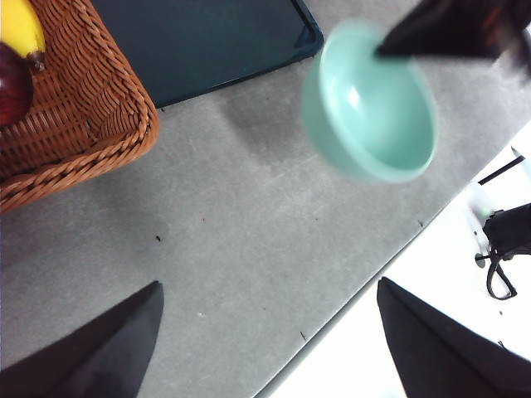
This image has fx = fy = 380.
Q1. Would the right arm have the shorter reach to the banana @ (x=20, y=25), if arms stood at the photo's left and right edges?
A1. No.

Q2. Scanning this image right to left, as in Arabic, would you reach the plum @ (x=12, y=83) before or after the centre?
A2. After.

